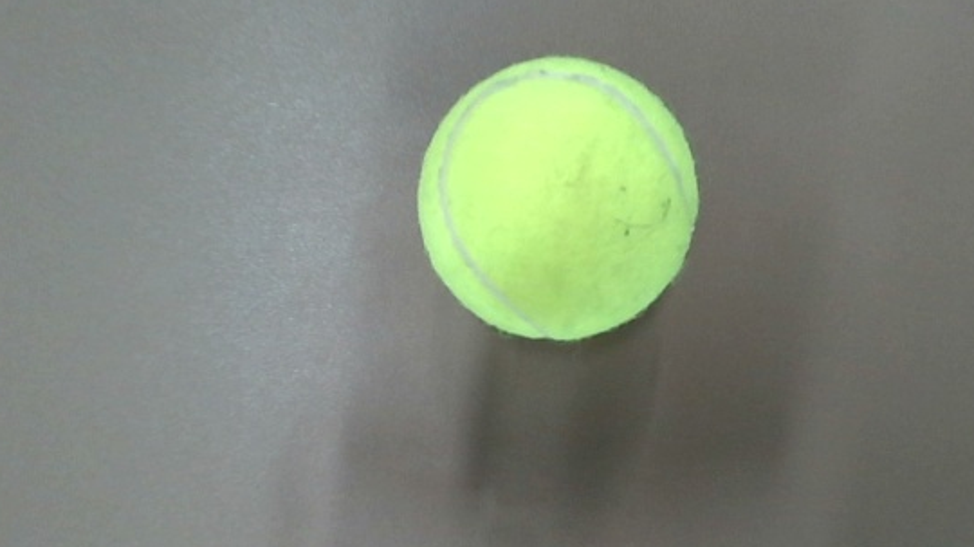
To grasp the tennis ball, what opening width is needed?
Looks like 0.064 m.
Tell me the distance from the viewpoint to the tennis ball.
Depth: 0.149 m.
